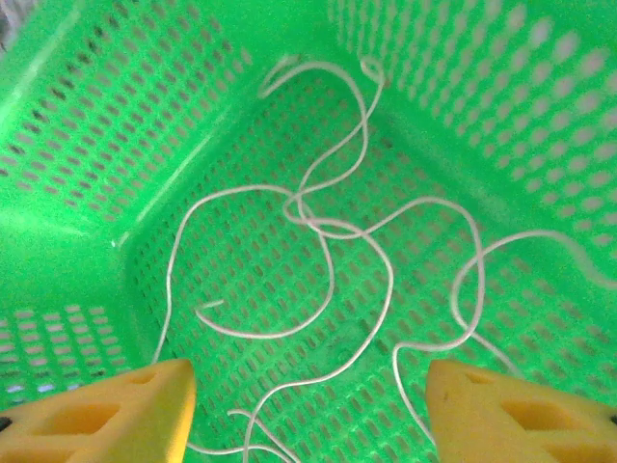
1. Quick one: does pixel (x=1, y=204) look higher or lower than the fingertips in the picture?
higher
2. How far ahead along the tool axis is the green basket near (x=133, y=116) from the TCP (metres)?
0.142 m
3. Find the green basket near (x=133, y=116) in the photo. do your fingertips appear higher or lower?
lower
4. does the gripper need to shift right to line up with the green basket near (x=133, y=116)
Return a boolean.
false
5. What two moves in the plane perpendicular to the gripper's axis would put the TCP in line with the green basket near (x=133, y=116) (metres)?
0.094 m to the left; 0.042 m up
